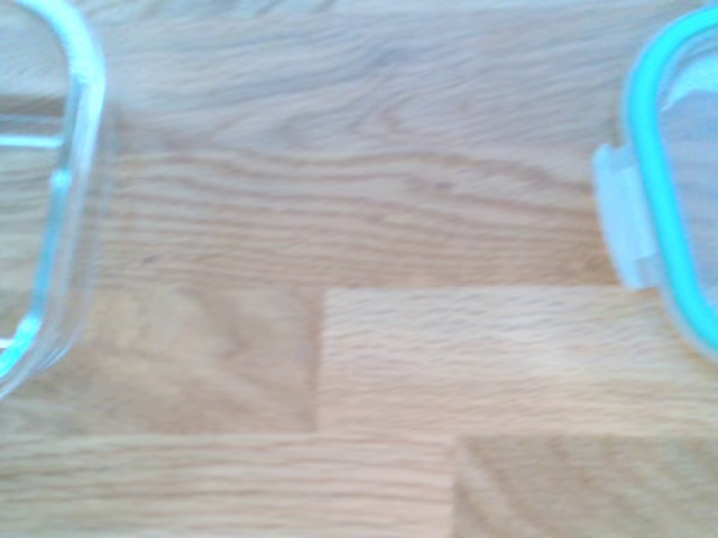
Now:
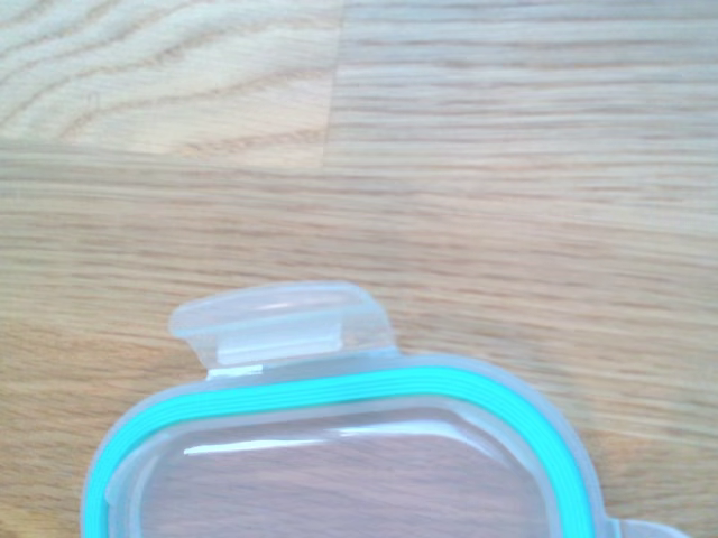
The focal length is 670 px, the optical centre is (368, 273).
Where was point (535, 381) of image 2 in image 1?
out of view
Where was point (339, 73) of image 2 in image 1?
out of view
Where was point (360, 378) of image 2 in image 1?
out of view
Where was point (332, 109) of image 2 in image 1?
out of view
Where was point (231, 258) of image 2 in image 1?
out of view
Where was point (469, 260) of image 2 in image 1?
out of view
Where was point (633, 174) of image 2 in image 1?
out of view
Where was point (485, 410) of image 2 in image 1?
out of view
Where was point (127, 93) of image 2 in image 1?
out of view
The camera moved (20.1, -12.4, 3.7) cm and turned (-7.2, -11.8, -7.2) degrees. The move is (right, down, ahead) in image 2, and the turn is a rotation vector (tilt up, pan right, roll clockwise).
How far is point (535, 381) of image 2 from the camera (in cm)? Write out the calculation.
Same point in image 1: out of view, so can't triangulate
Depth by eye ≈ 15.5 cm
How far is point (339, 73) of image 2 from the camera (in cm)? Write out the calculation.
Same point in image 1: out of view, so can't triangulate
Depth by eye ≈ 16.7 cm
